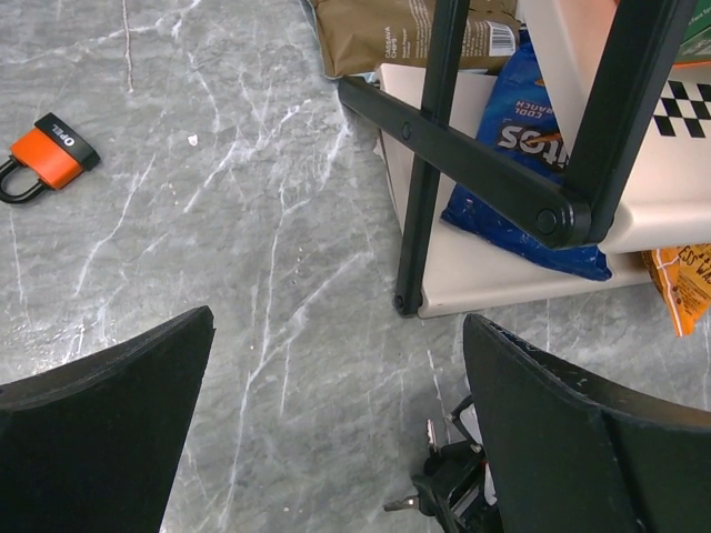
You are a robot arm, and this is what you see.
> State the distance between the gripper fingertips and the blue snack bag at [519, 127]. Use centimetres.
~35.5 centimetres.
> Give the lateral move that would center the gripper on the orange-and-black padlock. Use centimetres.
22.4 centimetres left.
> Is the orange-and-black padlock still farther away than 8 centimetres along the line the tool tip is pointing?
Yes.
